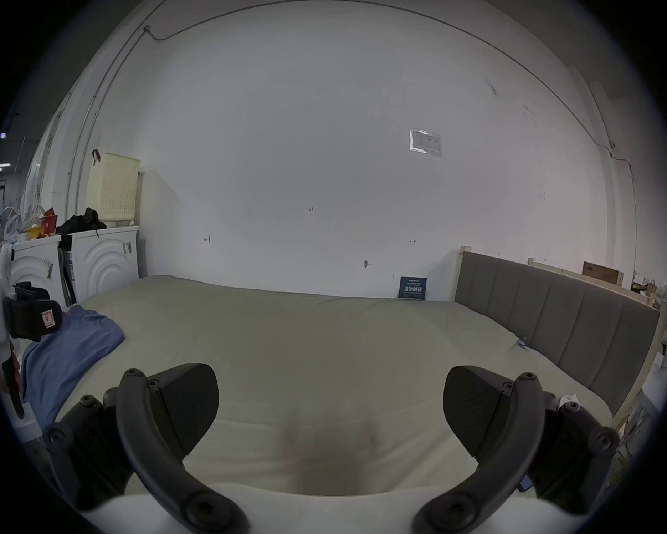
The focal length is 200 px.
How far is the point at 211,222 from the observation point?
1.079 m

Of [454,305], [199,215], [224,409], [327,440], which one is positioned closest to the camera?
[327,440]

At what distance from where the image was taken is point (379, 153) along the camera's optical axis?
1034mm

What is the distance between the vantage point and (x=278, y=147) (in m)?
1.015

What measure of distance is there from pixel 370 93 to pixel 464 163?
2.484 ft

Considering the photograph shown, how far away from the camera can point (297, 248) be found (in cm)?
111.8

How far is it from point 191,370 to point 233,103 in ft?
5.020

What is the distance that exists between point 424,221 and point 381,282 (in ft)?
1.452

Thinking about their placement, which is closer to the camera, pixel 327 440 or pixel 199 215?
pixel 327 440

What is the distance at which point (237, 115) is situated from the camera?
955 millimetres

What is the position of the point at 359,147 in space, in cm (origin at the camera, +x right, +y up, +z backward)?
(14.9, 68.4, -102.7)

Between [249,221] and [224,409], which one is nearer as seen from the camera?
[224,409]

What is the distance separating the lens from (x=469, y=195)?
3.550 feet

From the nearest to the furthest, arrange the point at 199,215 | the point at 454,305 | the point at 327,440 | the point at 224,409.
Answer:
the point at 327,440 < the point at 224,409 < the point at 454,305 < the point at 199,215

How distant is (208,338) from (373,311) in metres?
0.677

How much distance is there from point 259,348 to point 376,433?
0.395m

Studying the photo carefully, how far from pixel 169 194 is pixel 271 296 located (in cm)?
103.4

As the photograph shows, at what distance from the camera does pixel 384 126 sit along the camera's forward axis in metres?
1.002

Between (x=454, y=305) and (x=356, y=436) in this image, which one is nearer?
(x=356, y=436)

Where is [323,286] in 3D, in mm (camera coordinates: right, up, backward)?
(-57, -111, -1158)

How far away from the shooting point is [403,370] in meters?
0.479

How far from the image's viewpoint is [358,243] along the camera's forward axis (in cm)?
112.3

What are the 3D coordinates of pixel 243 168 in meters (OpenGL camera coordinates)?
(-0.532, 0.580, -1.030)
